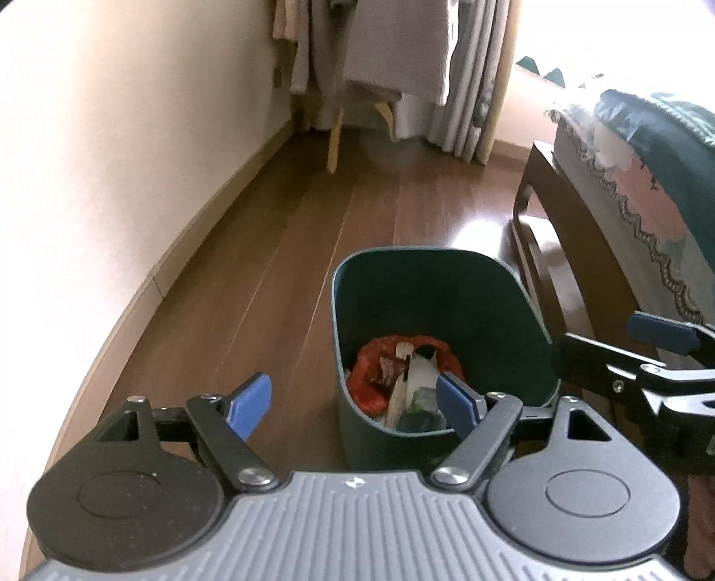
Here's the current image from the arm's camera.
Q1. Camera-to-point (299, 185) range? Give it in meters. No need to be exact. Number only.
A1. 1.04

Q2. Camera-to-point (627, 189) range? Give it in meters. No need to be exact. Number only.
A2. 0.40

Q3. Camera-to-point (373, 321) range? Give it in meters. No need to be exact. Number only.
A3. 0.48

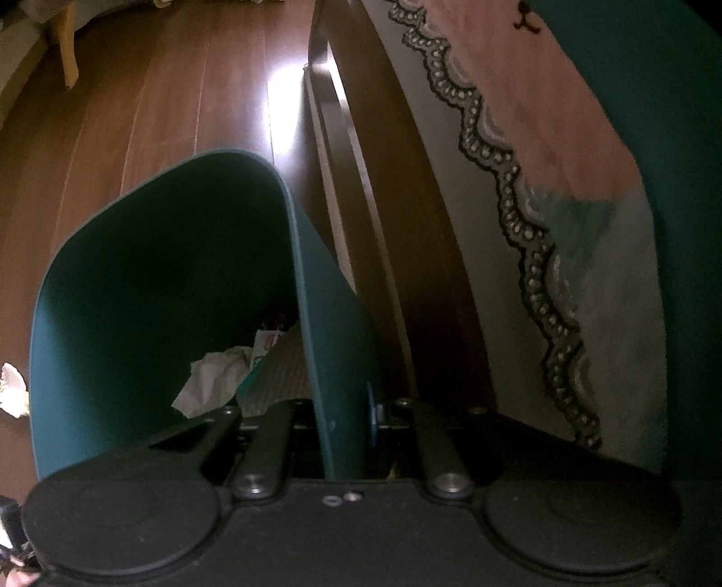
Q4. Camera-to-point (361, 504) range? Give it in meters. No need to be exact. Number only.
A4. 0.05

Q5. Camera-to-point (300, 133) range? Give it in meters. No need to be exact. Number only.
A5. 0.49

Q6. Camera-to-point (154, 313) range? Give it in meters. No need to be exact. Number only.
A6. 0.21

